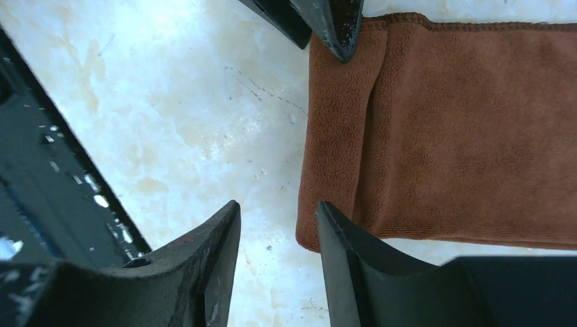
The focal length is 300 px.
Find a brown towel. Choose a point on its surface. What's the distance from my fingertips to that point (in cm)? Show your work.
Where the fingertips would meet: at (280, 206), depth ≈ 14.9 cm
Brown towel: at (441, 150), depth ≈ 20.1 cm
Ahead = object depth - fingertip depth = 20.1 - 14.9 = 5.2 cm
Right of the fingertips ≈ 10.9 cm
Down from the fingertips ≈ -3.1 cm
Distance = sqrt(ahead^2 + right^2 + down^2) = sqrt(5.2^2 + 10.9^2 + (-3.1)^2) = 12.5 cm
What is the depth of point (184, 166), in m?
0.22
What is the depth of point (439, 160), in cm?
20.2
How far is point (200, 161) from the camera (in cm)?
22.3
